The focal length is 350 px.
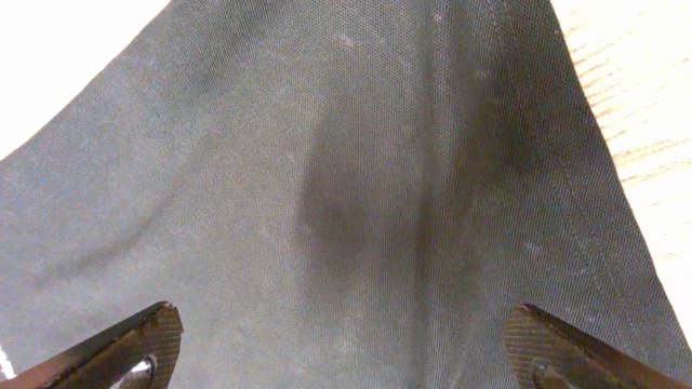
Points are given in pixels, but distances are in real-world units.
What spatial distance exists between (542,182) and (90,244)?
0.241 meters

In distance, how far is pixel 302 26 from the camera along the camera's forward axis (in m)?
0.133

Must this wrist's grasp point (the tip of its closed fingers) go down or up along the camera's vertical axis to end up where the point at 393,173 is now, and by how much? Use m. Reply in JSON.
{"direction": "up", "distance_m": 0.043}

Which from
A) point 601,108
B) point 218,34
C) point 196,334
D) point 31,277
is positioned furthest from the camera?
point 31,277

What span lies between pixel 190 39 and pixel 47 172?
0.130 meters

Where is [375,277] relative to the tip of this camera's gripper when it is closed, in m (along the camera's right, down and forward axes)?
(0.015, 0.002, 0.061)

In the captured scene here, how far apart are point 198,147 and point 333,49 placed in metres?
0.079

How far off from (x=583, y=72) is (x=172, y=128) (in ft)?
0.545

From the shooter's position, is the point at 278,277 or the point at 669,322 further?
the point at 278,277

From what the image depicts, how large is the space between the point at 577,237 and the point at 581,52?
63 mm

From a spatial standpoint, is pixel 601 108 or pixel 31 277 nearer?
pixel 601 108

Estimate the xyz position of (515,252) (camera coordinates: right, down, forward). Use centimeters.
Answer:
(6.6, 2.3, 13.4)

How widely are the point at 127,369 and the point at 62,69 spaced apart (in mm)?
171

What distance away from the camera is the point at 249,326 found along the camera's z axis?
189mm

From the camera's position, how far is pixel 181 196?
0.176 m

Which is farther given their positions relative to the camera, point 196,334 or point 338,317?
point 196,334

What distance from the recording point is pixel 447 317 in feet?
0.495

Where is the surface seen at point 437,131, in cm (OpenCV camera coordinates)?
(3.5, -2.3, 12.9)

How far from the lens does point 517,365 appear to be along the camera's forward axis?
3.57 inches

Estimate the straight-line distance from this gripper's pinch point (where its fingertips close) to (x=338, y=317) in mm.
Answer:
78

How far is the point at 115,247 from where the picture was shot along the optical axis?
203mm

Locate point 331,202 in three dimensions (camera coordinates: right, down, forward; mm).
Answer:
(-5, 4, 151)

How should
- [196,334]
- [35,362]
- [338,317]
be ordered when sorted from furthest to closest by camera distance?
[35,362] → [196,334] → [338,317]

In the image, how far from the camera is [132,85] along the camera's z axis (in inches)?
6.49

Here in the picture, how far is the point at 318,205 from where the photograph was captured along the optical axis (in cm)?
15.4

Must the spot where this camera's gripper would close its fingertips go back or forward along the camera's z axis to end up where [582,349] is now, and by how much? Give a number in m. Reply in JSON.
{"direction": "back", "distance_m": 0.028}

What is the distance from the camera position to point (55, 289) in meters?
0.233
